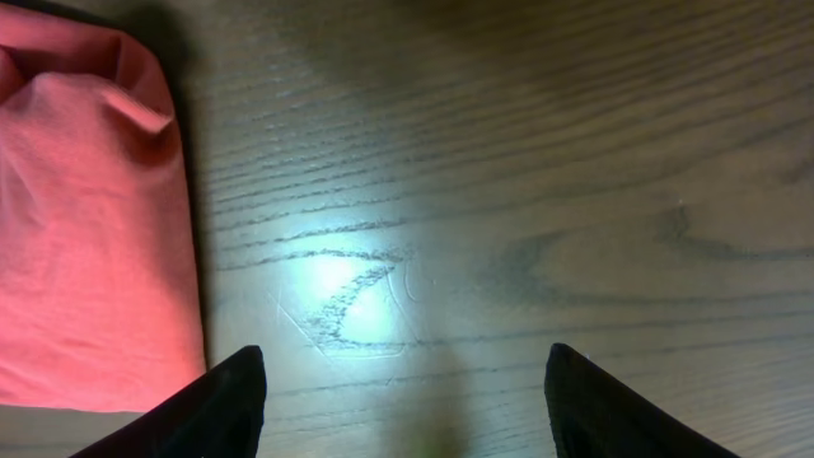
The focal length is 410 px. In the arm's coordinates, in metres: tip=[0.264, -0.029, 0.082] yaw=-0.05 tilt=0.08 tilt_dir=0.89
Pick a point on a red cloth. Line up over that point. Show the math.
Red cloth: at (103, 347)
Spot straight below the gripper: (394, 229)
Gap right in the image ~ -0.138 m
Gap up in the image ~ -0.055 m
Image right, in the arm's axes = (cos(yaw), sin(yaw)) = (cos(-0.05), sin(-0.05)) = (0.999, -0.050)
Image up, in the arm's axes = (-sin(yaw), cos(yaw)) = (0.050, 0.999)
Move = gap right * image right + gap up * image up = -0.138 * (0.999, -0.050) + (-0.055) * (0.050, 0.999) = (-0.141, -0.048) m
Goal = tip + move = (0.264, -0.029) + (-0.141, -0.048) = (0.123, -0.077) m
Distance to move = sqrt((-0.141)**2 + (-0.048)**2) = 0.149 m
Lined up before the move (within 0.02 m)? 0.149 >= 0.02, so no
